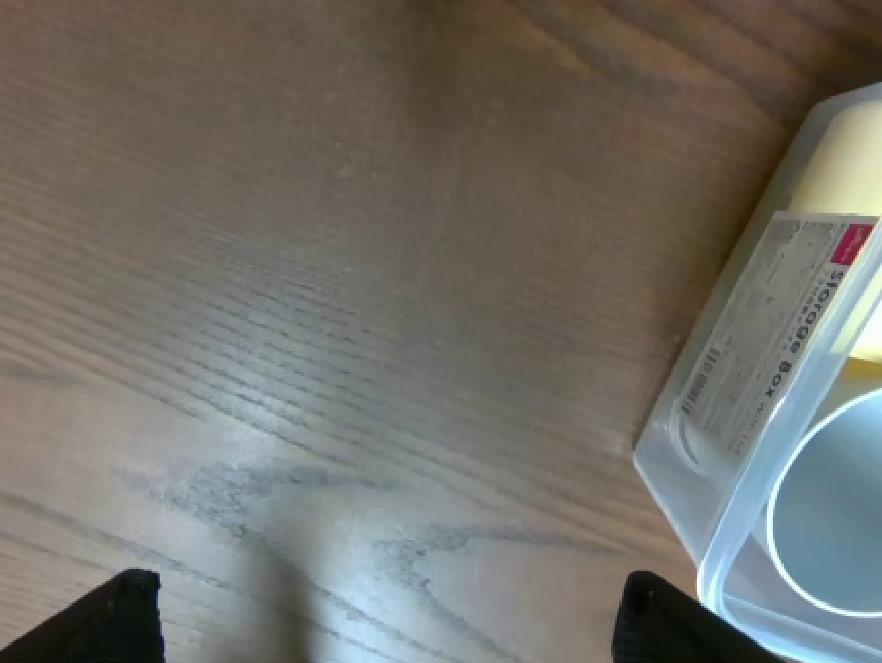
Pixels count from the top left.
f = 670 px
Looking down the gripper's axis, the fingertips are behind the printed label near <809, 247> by 135 mm.
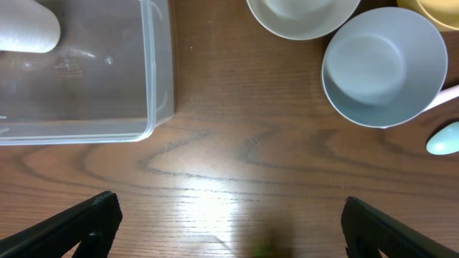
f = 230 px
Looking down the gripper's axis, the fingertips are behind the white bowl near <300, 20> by 233 mm.
